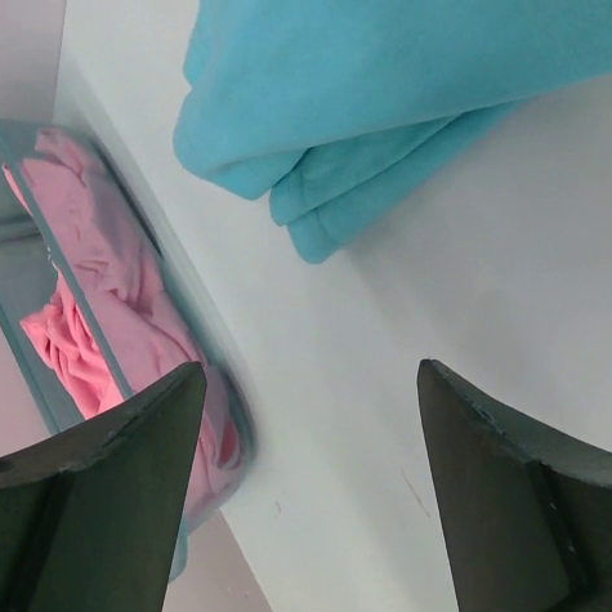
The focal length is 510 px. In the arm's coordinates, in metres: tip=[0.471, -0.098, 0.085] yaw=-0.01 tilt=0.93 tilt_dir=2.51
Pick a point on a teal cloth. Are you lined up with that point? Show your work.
Teal cloth: at (331, 103)
Going straight down, the gripper lands at: (443, 310)
Offset right in the picture: about -0.023 m
Offset up in the picture: about 0.074 m
Picture right, in the arm's axes = (cos(yaw), sin(yaw)) = (cos(-0.01), sin(-0.01)) = (1.000, -0.010)
Picture up, in the arm's axes = (-sin(yaw), cos(yaw)) = (0.010, 1.000)
Move = offset right * picture right + offset up * picture up = -0.023 * (1.000, -0.010) + 0.074 * (0.010, 1.000) = (-0.022, 0.074) m
New position = tip + move = (0.471, -0.098) + (-0.022, 0.074) = (0.449, -0.024) m
Length of the move = sqrt((-0.022)^2 + 0.074^2) = 0.077 m
Lined up (within 0.02 m)? 0.077 >= 0.02, so no
